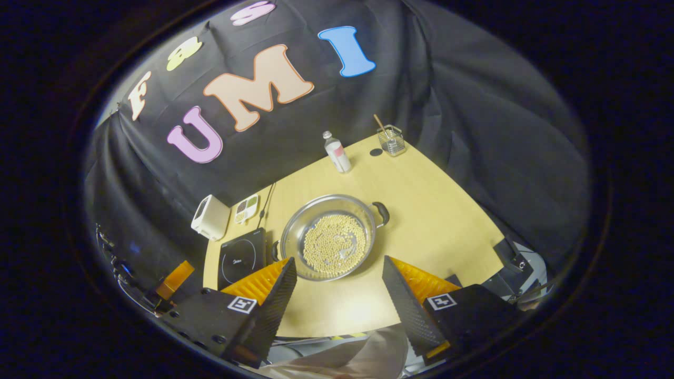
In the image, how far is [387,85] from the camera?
0.60 meters

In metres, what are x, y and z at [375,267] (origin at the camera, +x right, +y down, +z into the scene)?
(0.091, 0.200, 0.361)

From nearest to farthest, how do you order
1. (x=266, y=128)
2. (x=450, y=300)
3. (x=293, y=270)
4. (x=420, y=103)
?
(x=450, y=300), (x=293, y=270), (x=266, y=128), (x=420, y=103)

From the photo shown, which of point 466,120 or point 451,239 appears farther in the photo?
point 466,120

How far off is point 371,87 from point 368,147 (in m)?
0.32

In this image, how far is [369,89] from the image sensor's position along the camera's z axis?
59.5cm

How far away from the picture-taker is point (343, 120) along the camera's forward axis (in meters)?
0.67

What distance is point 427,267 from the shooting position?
307 millimetres

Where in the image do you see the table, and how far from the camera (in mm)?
[432,210], 401 mm

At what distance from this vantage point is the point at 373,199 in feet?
1.67

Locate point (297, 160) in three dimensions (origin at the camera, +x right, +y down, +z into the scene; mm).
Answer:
(-179, -171, 728)

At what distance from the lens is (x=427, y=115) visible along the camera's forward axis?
767 millimetres

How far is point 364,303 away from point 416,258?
17.0 cm

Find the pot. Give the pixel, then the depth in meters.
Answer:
(327,237), 0.472 meters

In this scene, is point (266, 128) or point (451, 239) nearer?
point (451, 239)

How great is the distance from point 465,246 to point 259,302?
1.379 feet

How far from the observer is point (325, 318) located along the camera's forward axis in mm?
302

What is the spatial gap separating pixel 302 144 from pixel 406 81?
63.7cm

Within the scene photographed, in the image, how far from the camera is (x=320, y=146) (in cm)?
72.0
